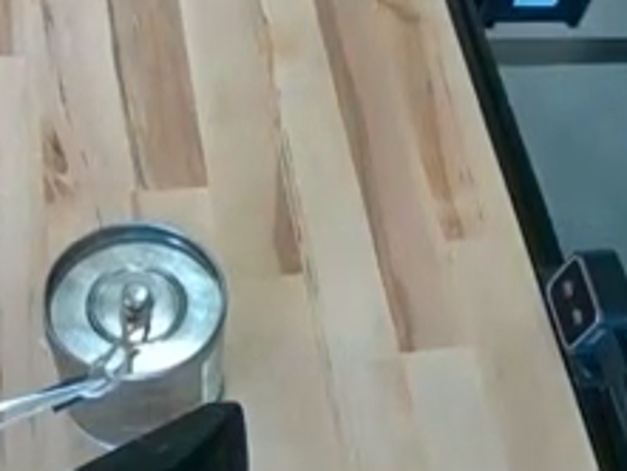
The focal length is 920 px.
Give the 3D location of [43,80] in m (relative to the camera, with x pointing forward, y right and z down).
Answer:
(0.583, -0.154, -0.090)

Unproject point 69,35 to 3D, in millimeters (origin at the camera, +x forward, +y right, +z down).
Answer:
(605, -145, -121)

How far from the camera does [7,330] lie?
1.624 ft

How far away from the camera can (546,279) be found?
21.62 inches

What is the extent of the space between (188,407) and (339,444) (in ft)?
0.28

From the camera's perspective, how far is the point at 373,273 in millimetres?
538

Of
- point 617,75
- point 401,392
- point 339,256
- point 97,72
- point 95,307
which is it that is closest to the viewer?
point 95,307

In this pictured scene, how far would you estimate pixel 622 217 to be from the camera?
66.72 inches

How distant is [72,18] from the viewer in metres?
0.61

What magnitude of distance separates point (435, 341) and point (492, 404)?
4.8 centimetres

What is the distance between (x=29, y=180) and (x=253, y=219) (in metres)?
0.12

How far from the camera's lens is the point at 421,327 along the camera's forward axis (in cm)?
52.3

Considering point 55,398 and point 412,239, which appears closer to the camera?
point 55,398

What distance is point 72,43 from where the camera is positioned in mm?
601

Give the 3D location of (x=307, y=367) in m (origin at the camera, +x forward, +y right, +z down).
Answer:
(0.502, -0.001, 0.072)

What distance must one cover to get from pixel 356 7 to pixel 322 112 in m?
0.10

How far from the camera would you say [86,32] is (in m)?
0.61

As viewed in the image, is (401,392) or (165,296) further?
(401,392)

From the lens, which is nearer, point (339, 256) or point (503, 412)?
point (503, 412)

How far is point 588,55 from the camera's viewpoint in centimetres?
191.7

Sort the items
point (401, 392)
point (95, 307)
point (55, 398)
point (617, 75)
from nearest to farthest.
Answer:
point (55, 398) < point (95, 307) < point (401, 392) < point (617, 75)

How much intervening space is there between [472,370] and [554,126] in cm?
137.6

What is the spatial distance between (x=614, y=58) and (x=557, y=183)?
39.2 centimetres
